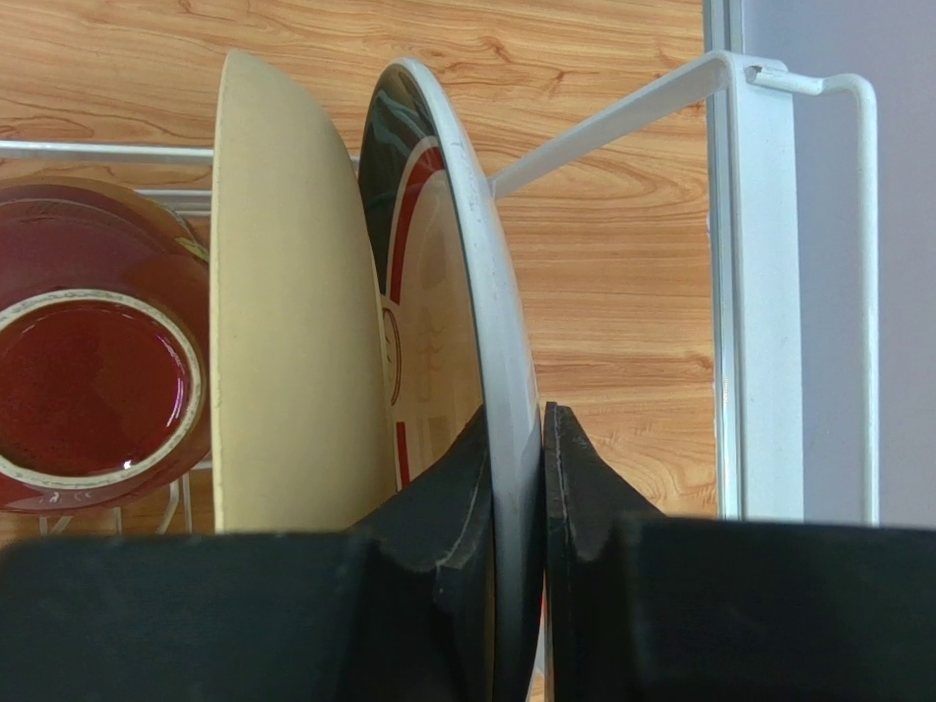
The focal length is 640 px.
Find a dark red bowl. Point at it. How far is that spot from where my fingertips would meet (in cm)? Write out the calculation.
Where the fingertips would meet: at (516, 418), depth ~ 14.9 cm
Dark red bowl: at (52, 270), depth ~ 17.6 cm
Ahead = object depth - fingertip depth = 17.6 - 14.9 = 2.7 cm
Right of the fingertips ~ -13.0 cm
Down from the fingertips ~ -3.8 cm
Total distance = sqrt(ahead**2 + right**2 + down**2) = sqrt(2.7**2 + (-13.0)**2 + (-3.8)**2) = 13.8 cm
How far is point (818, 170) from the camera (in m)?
0.41
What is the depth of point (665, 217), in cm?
39.7
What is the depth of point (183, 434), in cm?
19.6
